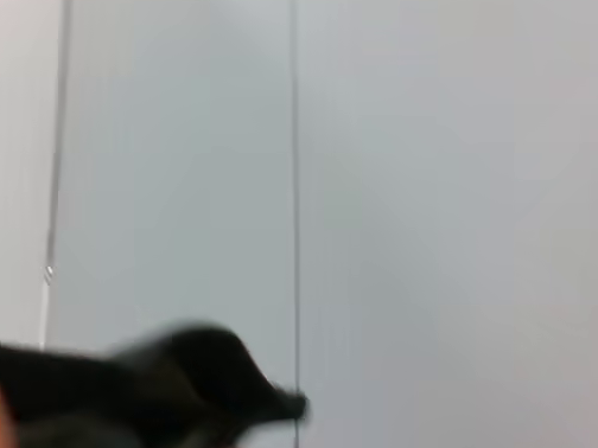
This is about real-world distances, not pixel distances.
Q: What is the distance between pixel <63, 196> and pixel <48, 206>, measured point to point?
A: 2.7 cm
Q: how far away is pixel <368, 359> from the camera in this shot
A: 62.4 cm
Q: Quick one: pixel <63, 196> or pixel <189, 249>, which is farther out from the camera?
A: pixel <63, 196>
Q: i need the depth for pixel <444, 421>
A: 57.2 cm
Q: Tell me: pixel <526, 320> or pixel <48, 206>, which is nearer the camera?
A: pixel <526, 320>
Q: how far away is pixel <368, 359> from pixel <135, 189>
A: 37.5 cm
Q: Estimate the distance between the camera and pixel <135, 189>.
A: 85.0 cm
